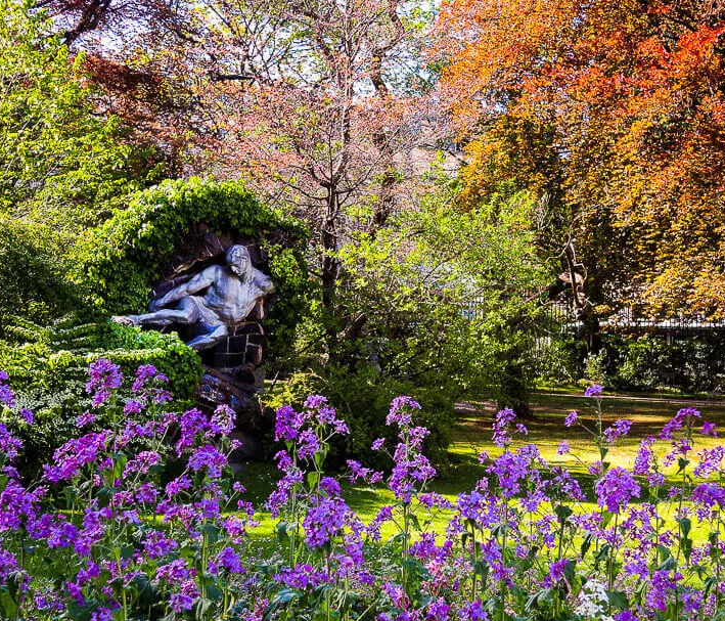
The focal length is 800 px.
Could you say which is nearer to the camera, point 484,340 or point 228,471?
point 228,471

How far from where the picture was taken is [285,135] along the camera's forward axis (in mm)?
9958

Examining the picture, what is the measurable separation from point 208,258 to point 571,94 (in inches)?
355

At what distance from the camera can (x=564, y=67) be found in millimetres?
16199

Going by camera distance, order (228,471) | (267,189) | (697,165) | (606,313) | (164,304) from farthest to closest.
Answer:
(606,313) > (697,165) > (267,189) > (164,304) > (228,471)

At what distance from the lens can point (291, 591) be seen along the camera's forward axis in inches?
108

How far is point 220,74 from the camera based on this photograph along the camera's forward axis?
15.6 m

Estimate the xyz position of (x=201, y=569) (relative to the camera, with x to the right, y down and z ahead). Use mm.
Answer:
(-571, 920, 2846)

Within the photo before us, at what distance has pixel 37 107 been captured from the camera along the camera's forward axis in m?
11.6

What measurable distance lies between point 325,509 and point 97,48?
17.0 m

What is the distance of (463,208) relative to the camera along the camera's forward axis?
1703 centimetres

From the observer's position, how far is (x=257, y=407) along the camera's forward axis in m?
9.31

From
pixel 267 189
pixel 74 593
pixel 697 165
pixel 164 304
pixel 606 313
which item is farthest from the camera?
pixel 606 313

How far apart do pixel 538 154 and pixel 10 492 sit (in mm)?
17225

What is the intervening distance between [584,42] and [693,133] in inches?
148

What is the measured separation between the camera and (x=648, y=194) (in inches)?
548

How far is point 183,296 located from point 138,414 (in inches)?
117

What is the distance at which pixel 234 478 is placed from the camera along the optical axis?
8121mm

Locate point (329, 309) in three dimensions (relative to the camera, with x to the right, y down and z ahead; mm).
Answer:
(-412, -13, 10106)

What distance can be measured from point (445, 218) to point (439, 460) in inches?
124

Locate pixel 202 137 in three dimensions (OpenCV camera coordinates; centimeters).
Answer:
(-279, -302, 1407)

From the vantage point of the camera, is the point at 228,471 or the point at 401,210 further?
the point at 401,210
